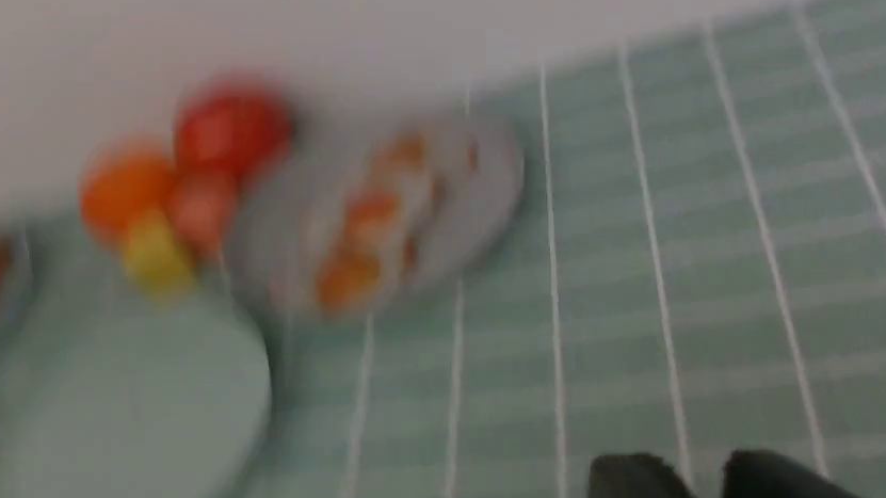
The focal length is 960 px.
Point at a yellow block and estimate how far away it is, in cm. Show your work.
Position in the image: (156, 258)
Edges: (129, 277), (180, 243)
Size in the image = √((180 − 129)² + (277 − 243)²) = 61 px
Actual size ≈ 3.8 cm
Distance = focal length × actual size ÷ size in the image = 960 × 3.8 ÷ 61 = 59.8 cm
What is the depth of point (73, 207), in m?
0.734
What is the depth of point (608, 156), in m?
0.530
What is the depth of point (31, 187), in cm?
76.2
